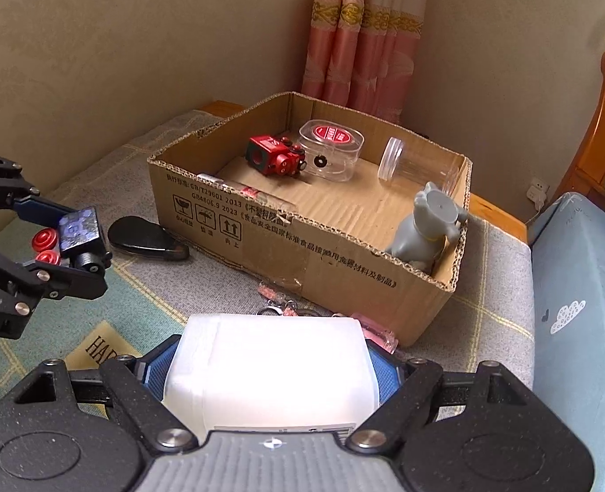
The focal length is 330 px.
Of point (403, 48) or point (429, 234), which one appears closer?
point (429, 234)

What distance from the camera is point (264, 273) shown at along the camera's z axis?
10.36 inches

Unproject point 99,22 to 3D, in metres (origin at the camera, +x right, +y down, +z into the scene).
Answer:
(-0.237, -0.281, 0.277)

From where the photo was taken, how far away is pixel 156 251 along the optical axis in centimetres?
26.7

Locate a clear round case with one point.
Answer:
(330, 148)

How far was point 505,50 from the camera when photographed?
2.979 ft

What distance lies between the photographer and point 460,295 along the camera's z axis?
0.977ft

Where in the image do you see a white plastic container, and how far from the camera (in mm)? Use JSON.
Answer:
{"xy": [271, 352], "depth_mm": 110}

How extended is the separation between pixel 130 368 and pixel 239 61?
62.0 centimetres

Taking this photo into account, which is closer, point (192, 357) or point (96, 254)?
point (192, 357)

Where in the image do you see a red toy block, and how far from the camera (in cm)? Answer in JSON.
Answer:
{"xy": [275, 157], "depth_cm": 33.4}

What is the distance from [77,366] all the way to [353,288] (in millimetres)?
212

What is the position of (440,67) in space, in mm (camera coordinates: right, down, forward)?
(555, -703, 1085)

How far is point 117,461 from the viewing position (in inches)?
1.63

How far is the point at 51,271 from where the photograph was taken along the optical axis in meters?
0.131

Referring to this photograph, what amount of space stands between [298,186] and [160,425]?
0.306 m

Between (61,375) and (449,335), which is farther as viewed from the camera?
(449,335)

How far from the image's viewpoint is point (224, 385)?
9.7 centimetres

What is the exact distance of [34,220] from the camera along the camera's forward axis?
0.527ft

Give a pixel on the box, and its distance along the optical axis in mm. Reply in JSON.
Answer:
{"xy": [284, 237], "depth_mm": 228}

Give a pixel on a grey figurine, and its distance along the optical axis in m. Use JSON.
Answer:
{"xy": [426, 228], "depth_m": 0.239}

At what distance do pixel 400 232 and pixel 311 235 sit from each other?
9.1cm
